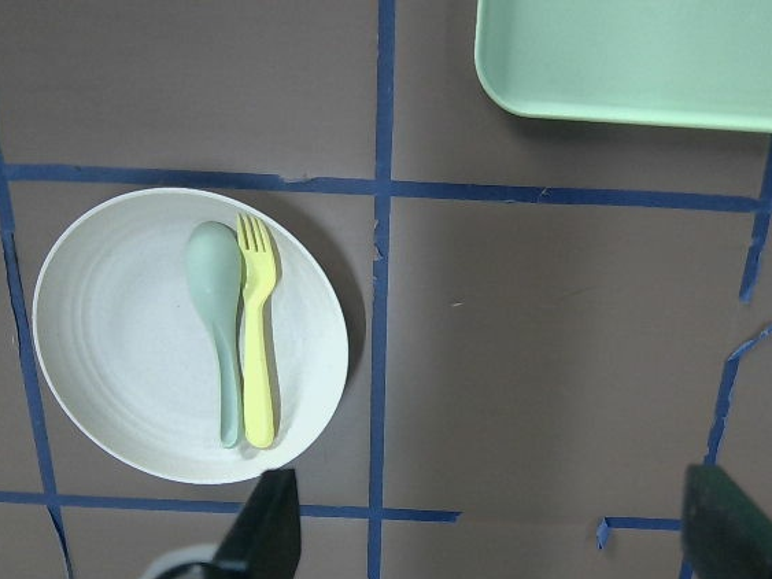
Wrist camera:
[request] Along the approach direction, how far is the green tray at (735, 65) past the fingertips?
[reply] 0.255 m
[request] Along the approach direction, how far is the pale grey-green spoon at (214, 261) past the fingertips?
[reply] 0.250 m
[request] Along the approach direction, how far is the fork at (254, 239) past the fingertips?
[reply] 0.254 m
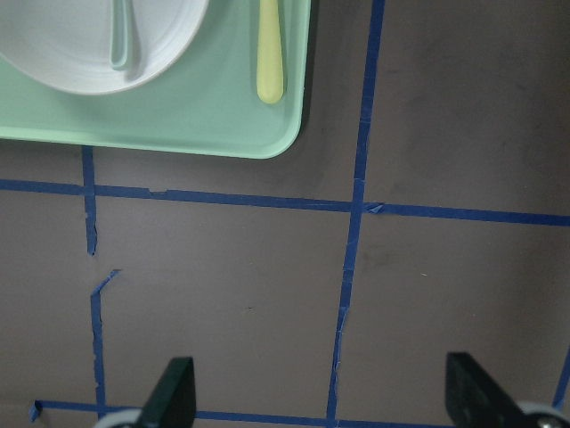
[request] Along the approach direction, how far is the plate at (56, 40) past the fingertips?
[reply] 0.193 m
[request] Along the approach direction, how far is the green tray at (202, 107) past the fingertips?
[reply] 0.209 m
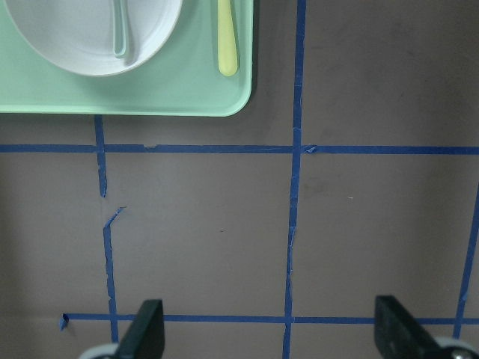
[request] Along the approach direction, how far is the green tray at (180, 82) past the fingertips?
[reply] 0.270 m
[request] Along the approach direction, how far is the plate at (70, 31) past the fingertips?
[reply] 0.257 m
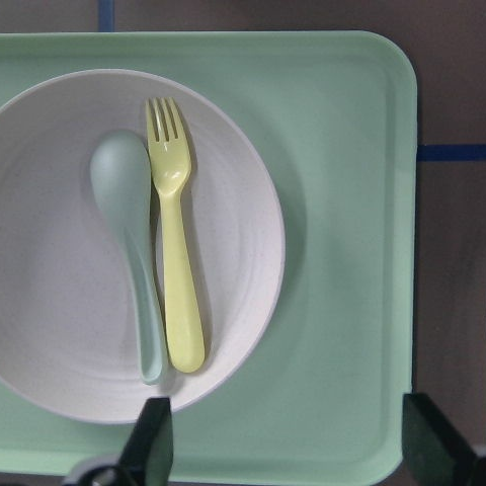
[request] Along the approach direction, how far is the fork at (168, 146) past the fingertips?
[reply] 0.130 m
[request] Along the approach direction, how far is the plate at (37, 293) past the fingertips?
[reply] 0.128 m
